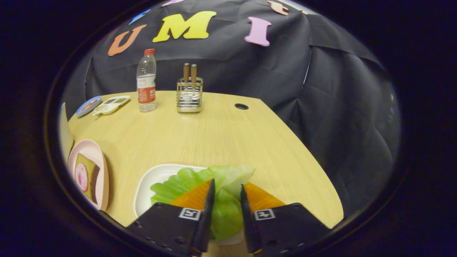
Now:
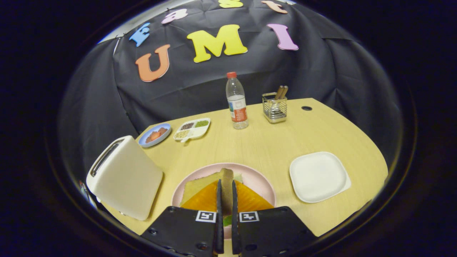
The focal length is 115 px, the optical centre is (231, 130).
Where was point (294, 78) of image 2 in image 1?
[249, 75]
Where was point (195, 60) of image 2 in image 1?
[154, 39]
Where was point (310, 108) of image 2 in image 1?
[246, 108]
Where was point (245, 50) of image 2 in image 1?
[206, 36]
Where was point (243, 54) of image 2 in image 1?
[201, 40]
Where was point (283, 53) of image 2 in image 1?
[246, 46]
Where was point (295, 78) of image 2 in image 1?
[251, 75]
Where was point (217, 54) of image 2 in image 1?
[176, 36]
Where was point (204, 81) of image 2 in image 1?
hidden
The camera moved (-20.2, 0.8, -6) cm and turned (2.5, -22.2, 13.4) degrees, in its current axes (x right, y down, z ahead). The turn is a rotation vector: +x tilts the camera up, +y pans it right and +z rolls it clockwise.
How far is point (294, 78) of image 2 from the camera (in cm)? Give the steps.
Match in image 1: (249, 75)
Lens distortion: too large to triangulate
Depth by eye ~ 63.8 cm
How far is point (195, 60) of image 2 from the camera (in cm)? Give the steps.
Match in image 1: (154, 39)
Lens distortion: too large to triangulate
Depth by eye ~ 58.7 cm
